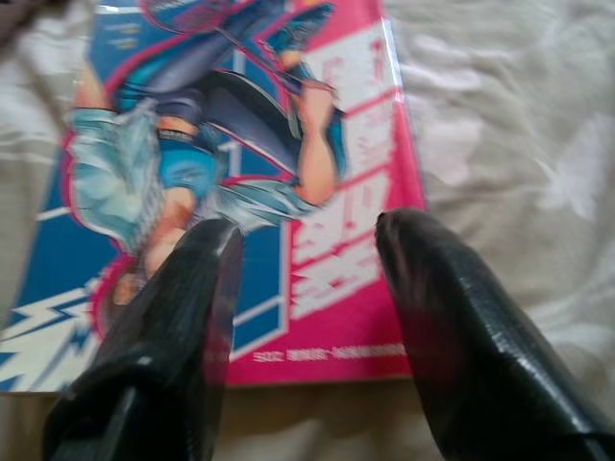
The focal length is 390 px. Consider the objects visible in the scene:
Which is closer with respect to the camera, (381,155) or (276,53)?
(381,155)

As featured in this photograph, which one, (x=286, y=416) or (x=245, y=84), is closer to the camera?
(x=286, y=416)

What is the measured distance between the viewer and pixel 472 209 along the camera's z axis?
0.137 meters

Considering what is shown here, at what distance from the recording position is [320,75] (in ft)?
0.546

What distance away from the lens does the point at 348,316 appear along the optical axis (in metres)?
0.119

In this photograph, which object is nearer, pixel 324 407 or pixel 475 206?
pixel 324 407

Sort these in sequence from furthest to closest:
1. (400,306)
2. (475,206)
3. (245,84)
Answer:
1. (245,84)
2. (475,206)
3. (400,306)

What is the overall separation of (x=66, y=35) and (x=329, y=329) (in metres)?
0.220

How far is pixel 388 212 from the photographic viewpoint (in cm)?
11.4

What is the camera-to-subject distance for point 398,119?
151mm

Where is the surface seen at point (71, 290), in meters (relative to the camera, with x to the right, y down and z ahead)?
(-0.081, 0.022, 0.134)

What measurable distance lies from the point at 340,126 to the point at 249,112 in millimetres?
40

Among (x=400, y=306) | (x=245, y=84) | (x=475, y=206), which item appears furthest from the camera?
(x=245, y=84)

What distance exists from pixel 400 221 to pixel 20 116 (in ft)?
0.631

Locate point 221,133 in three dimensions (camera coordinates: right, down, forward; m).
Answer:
(-0.034, -0.039, 0.158)

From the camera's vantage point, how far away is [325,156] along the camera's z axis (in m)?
0.147

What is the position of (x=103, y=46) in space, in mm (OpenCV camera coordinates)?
(-98, -89, 187)

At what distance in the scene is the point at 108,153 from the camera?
0.160 meters

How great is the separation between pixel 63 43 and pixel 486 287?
245 mm

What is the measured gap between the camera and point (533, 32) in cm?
17.4

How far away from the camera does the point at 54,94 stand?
0.190 metres

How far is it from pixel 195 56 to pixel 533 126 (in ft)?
0.501
